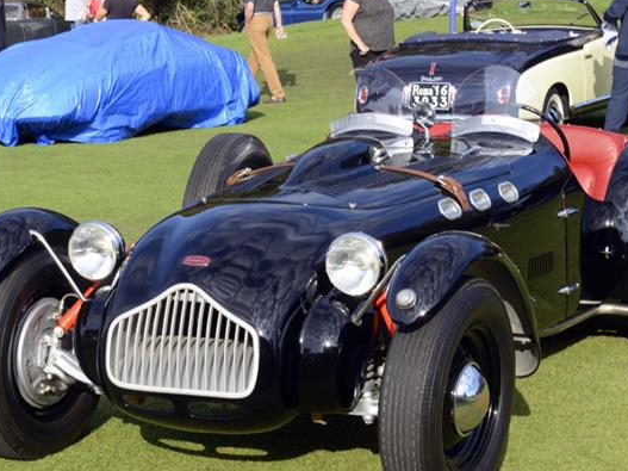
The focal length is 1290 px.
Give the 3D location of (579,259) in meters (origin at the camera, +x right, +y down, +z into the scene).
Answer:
(1.20, 0.11, 5.85)

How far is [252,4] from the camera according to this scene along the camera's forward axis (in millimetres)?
16350

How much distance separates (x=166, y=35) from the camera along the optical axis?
47.5 feet

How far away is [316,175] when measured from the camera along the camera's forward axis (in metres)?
5.17

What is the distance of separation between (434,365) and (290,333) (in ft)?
1.57

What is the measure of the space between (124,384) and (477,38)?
330 inches

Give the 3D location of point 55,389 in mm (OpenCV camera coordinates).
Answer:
(-956, 568, 4729)

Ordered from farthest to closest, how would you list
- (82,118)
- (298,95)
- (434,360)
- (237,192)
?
(298,95)
(82,118)
(237,192)
(434,360)

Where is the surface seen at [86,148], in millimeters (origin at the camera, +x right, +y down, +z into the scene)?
(-2388, -913, 13452)

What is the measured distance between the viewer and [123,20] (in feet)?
47.8

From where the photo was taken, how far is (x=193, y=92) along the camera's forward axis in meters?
14.5

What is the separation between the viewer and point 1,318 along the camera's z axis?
4.56 meters

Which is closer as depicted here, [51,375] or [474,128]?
[51,375]

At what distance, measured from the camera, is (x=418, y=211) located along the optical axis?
4774 millimetres

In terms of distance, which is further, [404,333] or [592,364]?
[592,364]

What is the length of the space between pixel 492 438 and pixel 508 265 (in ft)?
1.98

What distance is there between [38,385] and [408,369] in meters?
1.47

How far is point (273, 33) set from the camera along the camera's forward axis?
27224mm

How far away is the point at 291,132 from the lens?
545 inches

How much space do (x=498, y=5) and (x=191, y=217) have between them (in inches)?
371

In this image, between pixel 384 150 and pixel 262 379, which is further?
pixel 384 150

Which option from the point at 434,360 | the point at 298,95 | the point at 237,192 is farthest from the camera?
the point at 298,95

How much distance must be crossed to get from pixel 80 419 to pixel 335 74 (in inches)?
600
